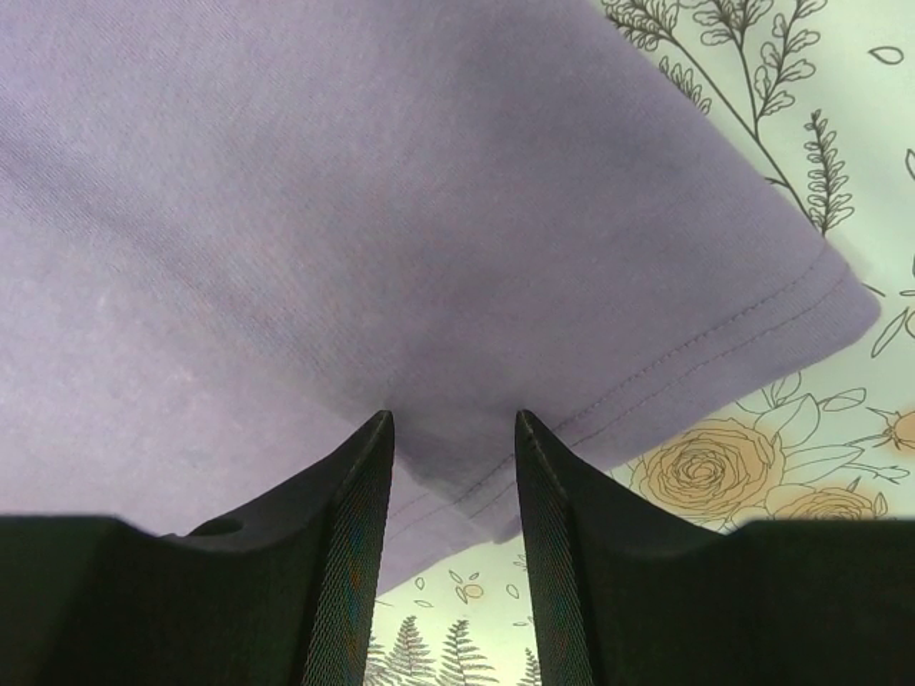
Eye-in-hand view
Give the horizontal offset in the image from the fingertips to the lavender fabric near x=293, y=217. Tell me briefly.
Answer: Around 37 mm to the left.
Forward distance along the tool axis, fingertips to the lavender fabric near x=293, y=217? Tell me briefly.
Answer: Approx. 27 mm.
